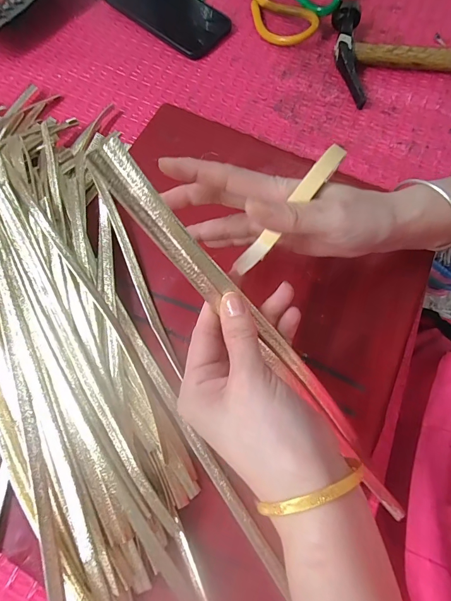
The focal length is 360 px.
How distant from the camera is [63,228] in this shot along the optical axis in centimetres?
30.7

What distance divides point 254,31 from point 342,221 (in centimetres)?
37.4

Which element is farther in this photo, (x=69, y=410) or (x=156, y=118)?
(x=156, y=118)

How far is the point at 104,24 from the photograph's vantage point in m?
0.422

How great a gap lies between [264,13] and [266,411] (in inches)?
19.19

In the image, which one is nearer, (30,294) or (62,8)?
(30,294)

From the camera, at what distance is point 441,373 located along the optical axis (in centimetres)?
35.7

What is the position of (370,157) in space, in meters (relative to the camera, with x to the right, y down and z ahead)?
(0.155, -0.154, 0.366)

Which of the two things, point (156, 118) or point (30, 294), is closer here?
point (30, 294)

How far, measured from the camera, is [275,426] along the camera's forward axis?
168mm

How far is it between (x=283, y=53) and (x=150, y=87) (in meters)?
0.167

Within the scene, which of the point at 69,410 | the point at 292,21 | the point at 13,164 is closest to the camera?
the point at 69,410

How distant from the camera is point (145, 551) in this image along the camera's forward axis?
25.7 centimetres

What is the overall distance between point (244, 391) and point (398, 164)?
1.048 feet

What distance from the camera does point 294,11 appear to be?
395mm

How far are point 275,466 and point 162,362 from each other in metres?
0.160

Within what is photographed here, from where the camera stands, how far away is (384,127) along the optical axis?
1.239 feet

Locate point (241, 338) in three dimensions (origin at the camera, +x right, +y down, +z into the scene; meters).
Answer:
(0.008, 0.019, 0.191)

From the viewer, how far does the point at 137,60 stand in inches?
15.90

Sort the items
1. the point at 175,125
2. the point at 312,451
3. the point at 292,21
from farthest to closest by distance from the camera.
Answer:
the point at 292,21, the point at 175,125, the point at 312,451

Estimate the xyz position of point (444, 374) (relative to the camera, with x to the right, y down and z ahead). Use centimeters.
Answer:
(21.1, 7.0, 35.4)

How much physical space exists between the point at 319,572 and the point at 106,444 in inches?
6.25

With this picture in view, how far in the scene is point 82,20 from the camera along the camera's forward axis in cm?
42.4
